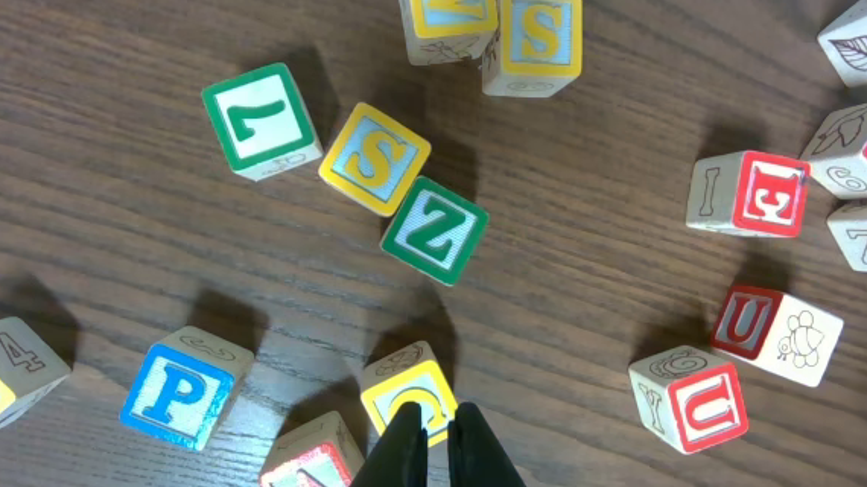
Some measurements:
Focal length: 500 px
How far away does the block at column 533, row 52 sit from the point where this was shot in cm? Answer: 17.6
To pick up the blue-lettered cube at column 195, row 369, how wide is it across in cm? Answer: 3.1
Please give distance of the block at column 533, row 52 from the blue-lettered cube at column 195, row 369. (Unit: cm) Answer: 16.1
